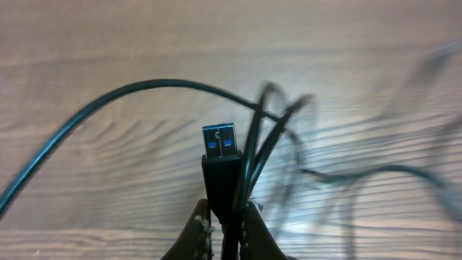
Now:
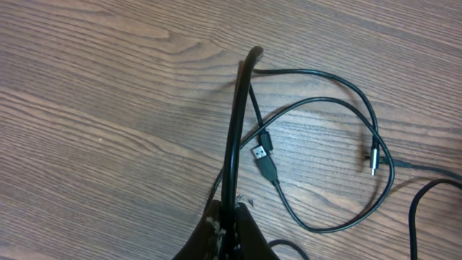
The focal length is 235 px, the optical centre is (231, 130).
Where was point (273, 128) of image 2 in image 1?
hidden
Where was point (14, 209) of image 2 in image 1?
out of view
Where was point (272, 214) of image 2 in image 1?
out of view
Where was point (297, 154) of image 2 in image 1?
hidden
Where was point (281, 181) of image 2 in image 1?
hidden
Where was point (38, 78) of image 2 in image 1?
out of view
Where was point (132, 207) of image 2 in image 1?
out of view
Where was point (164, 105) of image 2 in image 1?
[94, 193]
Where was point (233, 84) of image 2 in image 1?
[155, 150]
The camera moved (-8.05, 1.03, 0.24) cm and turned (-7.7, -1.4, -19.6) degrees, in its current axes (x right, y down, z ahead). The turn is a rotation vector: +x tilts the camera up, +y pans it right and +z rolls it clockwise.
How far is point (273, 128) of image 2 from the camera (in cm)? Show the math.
Same point in image 1: hidden, so can't triangulate
Depth ≈ 26.8 cm
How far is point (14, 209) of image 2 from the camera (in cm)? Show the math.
Same point in image 1: out of view, so can't triangulate
Depth ≈ 25.6 cm
